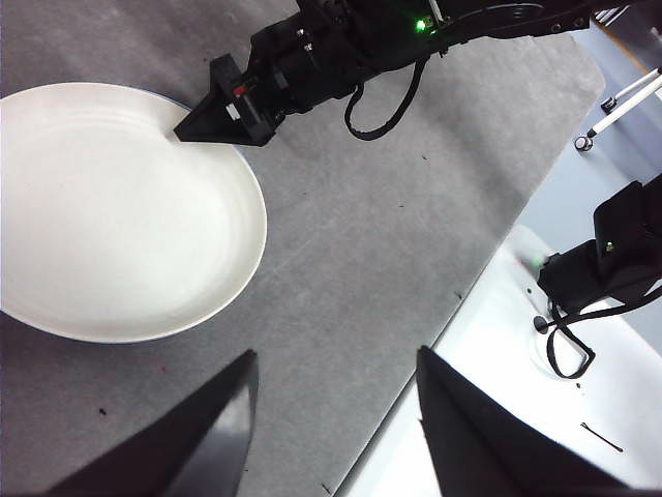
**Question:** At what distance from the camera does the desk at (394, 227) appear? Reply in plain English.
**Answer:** The range from the camera to the desk at (394, 227) is 0.463 metres.

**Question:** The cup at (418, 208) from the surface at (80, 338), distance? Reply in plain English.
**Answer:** I can't tell, because I don't see any cup.

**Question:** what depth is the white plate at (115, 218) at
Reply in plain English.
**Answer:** In this image, the depth of the white plate at (115, 218) is roughly 0.326 metres.

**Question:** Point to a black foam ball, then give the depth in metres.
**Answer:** The camera can't see the black foam ball from here.

